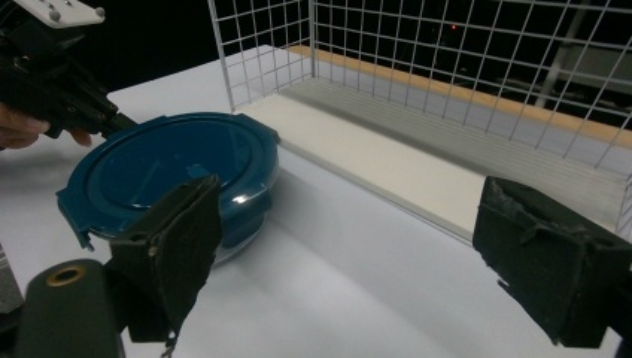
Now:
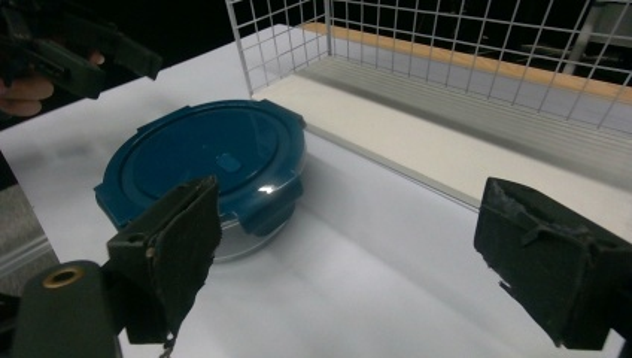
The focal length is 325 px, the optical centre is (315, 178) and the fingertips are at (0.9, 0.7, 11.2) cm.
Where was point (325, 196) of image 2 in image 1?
[297, 211]
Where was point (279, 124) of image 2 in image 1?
[253, 138]
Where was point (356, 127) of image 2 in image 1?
[334, 147]
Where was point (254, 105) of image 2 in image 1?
[230, 118]
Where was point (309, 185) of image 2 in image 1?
[280, 200]
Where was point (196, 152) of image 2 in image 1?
[167, 162]
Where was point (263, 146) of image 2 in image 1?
[236, 159]
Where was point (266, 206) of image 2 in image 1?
[236, 216]
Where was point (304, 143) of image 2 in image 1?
[277, 158]
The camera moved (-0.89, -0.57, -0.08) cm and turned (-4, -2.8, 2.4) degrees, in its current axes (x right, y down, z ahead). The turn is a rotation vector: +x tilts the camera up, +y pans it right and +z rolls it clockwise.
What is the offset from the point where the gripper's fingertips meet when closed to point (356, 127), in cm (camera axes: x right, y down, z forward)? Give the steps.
In image 1: (334, 147)
Lens distortion: small
Without the rotation = (334, 147) rotated by (4, 2.8, -2.4) degrees = (348, 123)
Parallax in x = 348 - 356 = -8 px, too small to triangulate
Depth by eye: about 33.9 cm
Right of the camera = (x - centre x) * depth / focal length = (356 - 315) * 33.9 / 325 = 4.3 cm
Down from the camera = (y - centre y) * depth / focal length = (127 - 178) * 33.9 / 325 = -5.3 cm
Offset = (right, down, depth) - fingertips = (4.3, -5.3, 33.9) - (0.9, 0.7, 11.2) = (3.4, -6.0, 22.7) cm
Would the fingertips close on that exact spot? no
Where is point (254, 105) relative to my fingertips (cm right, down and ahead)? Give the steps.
In image 1: (230, 118)
Lens distortion: small
Without the rotation = (230, 118) rotated by (4, 2.8, -2.4) degrees = (243, 98)
Parallax in x = 243 - 254 = -11 px
Pixels from centre = 243 - 315 = -72 px
Depth = (focal length * move right - pixels from centre * move ahead) / parallax = (325 * (-0.89) - (-72) * (-0.08)) / (-11) = (-289.25 - 5.76) / (-11) = -295.01 / (-11) = 26.8 cm
Right of the camera = (x - centre x) * depth / focal length = (254 - 315) * 26.8 / 325 = -5.0 cm
Down from the camera = (y - centre y) * depth / focal length = (105 - 178) * 26.8 / 325 = -6.0 cm
Offset = (right, down, depth) - fingertips = (-5.0, -6.0, 26.8) - (0.9, 0.7, 11.2) = (-5.9, -6.7, 15.6) cm
Would the fingertips close on that exact spot? no
